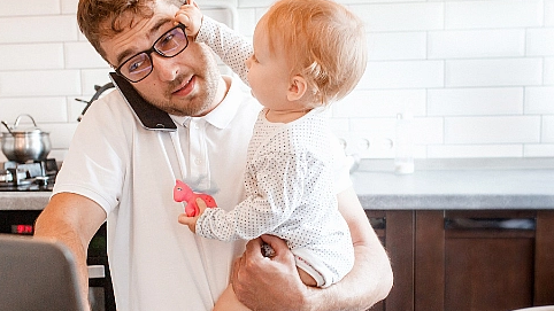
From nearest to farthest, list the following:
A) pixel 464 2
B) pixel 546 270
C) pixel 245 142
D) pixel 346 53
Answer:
pixel 346 53 → pixel 245 142 → pixel 546 270 → pixel 464 2

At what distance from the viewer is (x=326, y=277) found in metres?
1.20

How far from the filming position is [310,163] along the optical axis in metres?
1.12

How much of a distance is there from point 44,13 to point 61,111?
0.41 m

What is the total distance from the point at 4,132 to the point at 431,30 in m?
1.70

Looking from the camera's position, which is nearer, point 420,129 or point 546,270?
point 546,270

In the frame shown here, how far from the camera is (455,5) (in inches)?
95.4

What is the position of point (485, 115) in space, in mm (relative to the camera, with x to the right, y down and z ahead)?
(810, -157, 2470)

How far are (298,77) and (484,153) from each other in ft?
5.24

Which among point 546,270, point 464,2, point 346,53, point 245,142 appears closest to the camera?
point 346,53

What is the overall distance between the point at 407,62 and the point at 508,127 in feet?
1.53

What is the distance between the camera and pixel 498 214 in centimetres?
194

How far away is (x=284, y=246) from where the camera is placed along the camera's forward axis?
1207 millimetres

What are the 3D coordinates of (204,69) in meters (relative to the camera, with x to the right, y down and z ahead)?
(-0.15, -0.18, 1.30)

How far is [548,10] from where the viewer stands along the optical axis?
7.90ft

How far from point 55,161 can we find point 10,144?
0.68 feet

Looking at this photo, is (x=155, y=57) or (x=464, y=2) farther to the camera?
(x=464, y=2)

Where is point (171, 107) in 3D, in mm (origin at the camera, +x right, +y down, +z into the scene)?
(-215, -99, 1273)

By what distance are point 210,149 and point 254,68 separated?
0.22 m

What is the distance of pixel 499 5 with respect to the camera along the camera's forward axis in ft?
7.92

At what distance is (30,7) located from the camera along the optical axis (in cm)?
252

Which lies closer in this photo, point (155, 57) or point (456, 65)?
point (155, 57)

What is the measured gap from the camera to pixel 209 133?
1297 millimetres
